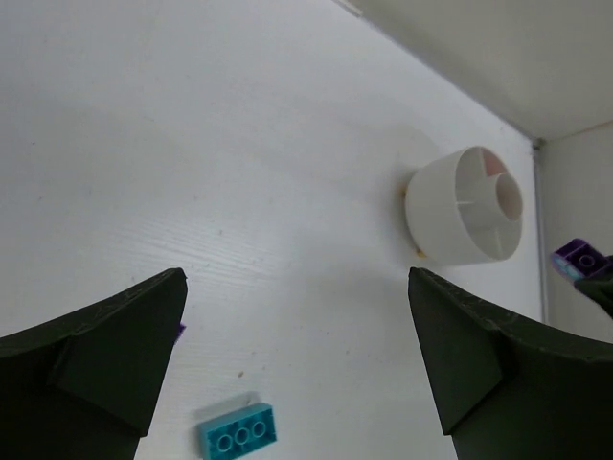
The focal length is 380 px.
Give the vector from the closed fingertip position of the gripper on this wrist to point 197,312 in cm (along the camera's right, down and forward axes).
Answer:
(-9.5, 5.4, 19.0)

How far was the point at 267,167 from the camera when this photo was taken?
0.406m

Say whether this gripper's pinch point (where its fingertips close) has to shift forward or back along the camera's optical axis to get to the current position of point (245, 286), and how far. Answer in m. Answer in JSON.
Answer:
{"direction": "forward", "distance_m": 0.220}

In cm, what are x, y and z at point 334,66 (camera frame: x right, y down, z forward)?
(3.3, -22.1, 48.9)

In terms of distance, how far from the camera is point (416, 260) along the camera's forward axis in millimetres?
510

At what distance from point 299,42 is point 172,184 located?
25.2 cm

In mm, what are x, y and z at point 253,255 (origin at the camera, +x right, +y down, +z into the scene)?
(-56, 20, 379)

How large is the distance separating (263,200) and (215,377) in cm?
17.9

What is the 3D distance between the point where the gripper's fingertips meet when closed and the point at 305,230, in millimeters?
271

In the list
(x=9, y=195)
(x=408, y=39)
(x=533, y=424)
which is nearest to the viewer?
(x=533, y=424)

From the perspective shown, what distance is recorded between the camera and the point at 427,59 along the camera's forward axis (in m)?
0.647

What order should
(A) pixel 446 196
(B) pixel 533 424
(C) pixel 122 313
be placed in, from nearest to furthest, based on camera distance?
(B) pixel 533 424 → (C) pixel 122 313 → (A) pixel 446 196

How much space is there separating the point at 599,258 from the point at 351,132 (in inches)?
12.21

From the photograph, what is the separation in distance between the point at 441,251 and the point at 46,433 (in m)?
0.453

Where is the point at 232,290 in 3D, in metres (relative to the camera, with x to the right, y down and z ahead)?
(-0.074, 0.053, 0.360)

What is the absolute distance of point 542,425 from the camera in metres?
0.066

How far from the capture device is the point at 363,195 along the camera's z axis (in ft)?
1.565

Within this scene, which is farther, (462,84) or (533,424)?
(462,84)

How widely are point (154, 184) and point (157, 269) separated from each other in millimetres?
77

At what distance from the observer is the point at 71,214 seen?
298 millimetres

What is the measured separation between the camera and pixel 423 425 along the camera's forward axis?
0.467 metres

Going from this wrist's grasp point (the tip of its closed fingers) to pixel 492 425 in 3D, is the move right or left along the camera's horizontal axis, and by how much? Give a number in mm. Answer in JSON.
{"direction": "right", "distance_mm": 47}

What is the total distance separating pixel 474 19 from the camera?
22.12 inches

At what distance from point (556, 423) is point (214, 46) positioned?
43.0 centimetres

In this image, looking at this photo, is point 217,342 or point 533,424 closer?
point 533,424

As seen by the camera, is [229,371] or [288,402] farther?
[288,402]

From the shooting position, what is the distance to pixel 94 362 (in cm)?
8.9
